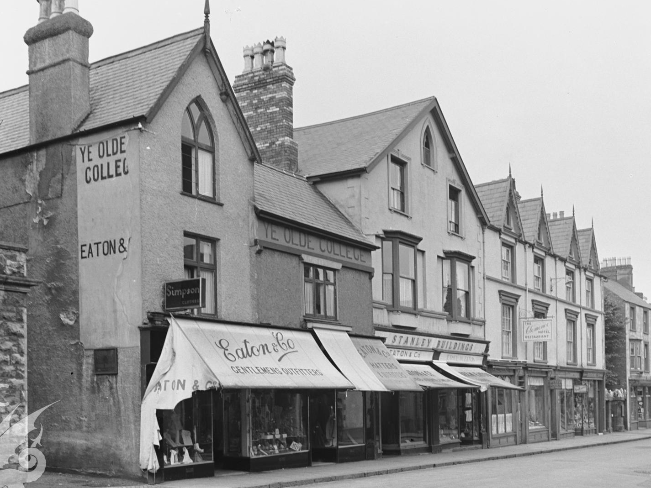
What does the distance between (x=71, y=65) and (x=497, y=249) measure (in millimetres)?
21507

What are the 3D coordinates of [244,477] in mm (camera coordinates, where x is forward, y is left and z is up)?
(20011, 1772, -5139)

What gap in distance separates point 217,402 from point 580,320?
100 ft

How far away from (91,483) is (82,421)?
212 cm

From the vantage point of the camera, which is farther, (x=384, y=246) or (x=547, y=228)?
(x=547, y=228)

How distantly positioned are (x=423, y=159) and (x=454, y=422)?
31.4ft

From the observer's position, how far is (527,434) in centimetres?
3868

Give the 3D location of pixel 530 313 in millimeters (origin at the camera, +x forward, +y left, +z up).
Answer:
(40196, -9153, -3127)

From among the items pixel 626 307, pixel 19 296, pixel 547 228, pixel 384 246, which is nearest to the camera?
pixel 19 296

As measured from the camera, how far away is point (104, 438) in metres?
19.3

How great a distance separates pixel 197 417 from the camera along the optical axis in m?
20.5

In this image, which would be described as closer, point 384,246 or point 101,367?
point 101,367

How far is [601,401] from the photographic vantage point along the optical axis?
5011cm

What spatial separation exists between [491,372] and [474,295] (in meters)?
3.70

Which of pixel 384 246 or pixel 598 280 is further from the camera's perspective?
pixel 598 280

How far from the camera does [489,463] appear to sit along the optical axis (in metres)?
27.1

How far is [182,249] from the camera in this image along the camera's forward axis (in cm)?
2047

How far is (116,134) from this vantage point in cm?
1999

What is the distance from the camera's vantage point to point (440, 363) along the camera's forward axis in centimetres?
3143

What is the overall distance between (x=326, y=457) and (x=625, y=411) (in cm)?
3563

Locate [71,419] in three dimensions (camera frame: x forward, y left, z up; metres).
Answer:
(19.91, 5.50, -3.80)

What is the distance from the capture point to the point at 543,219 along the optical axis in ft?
142

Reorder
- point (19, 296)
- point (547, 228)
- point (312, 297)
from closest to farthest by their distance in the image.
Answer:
point (19, 296), point (312, 297), point (547, 228)
